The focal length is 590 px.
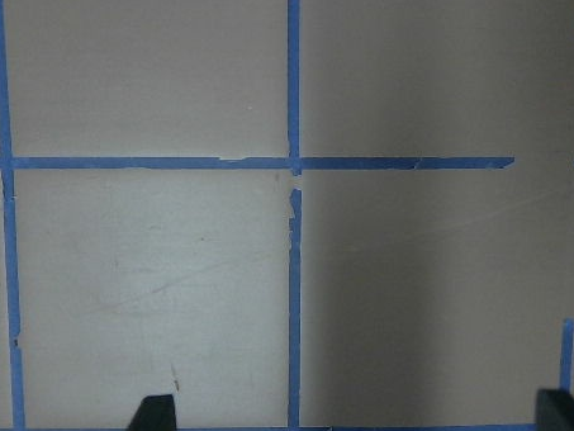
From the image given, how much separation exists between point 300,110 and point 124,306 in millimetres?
226

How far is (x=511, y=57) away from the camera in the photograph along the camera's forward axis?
476 millimetres

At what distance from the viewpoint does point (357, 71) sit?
480mm

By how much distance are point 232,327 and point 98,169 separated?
6.95 inches

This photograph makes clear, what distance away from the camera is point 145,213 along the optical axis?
50.1 cm

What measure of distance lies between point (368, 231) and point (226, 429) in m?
0.22

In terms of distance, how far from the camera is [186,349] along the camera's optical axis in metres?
0.52

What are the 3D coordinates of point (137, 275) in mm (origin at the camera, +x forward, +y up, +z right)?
(510, -51, -128)

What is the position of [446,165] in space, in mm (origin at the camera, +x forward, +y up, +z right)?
(491, 42, 135)

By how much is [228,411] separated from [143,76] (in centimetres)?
29.8

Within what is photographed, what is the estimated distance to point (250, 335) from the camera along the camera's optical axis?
51.7 centimetres

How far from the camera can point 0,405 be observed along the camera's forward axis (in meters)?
0.53

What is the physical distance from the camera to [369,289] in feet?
1.67

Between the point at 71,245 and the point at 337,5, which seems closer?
the point at 337,5

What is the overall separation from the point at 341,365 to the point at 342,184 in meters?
0.16

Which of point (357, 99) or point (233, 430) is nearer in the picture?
point (357, 99)

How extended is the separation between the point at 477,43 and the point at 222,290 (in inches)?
11.74

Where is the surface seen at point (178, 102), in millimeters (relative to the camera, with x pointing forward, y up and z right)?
(486, 94, -90)

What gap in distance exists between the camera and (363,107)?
48.5 cm

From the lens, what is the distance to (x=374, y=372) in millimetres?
521

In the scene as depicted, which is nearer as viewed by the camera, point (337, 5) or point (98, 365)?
point (337, 5)
